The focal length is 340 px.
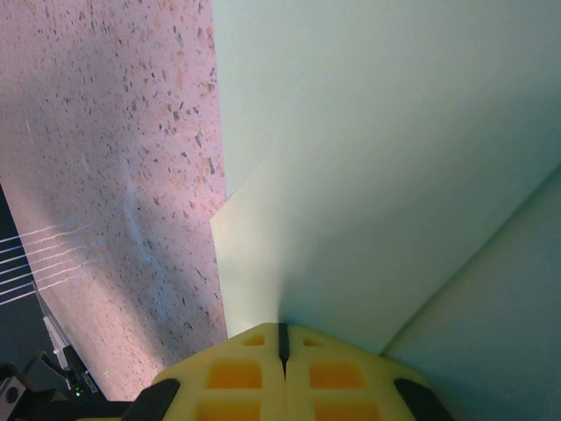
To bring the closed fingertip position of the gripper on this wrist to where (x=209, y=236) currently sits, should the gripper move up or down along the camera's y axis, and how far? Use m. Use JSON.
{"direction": "up", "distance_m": 0.027}

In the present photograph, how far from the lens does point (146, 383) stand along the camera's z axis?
228 mm

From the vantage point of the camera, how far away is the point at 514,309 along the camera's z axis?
0.051 meters

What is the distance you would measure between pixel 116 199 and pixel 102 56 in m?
0.064

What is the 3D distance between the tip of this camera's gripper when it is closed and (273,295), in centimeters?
1.3

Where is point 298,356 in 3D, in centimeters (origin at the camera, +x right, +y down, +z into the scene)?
(0.3, 2.9, 7.1)

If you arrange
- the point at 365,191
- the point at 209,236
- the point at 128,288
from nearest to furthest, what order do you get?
the point at 365,191
the point at 209,236
the point at 128,288

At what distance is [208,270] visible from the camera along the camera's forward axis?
117 millimetres

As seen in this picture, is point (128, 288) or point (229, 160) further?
point (128, 288)

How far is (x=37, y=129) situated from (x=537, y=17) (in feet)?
0.948

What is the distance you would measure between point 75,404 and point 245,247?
92 millimetres

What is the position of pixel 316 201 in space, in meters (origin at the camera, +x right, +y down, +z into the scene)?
(0.007, -0.003, 0.073)

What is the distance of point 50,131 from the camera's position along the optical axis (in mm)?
217

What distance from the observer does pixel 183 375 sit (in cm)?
6.4

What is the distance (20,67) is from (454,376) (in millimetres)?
287

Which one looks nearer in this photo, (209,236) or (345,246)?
(345,246)

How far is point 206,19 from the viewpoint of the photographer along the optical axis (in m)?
0.081

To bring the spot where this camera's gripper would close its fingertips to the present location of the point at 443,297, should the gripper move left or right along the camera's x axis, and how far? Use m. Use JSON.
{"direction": "right", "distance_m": 0.026}

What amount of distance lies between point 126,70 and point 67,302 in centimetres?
35.5

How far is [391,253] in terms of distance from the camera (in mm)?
64

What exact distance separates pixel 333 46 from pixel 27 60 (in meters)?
0.228

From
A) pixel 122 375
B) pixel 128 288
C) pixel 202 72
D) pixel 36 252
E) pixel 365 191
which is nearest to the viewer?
pixel 365 191

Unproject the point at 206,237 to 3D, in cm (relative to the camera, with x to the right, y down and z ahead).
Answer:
(-2.4, 0.8, 11.2)

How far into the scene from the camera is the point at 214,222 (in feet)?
0.345

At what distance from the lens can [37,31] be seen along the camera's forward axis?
6.88 inches

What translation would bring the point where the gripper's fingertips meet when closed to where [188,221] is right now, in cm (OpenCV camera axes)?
(-3.3, -3.2, 2.4)
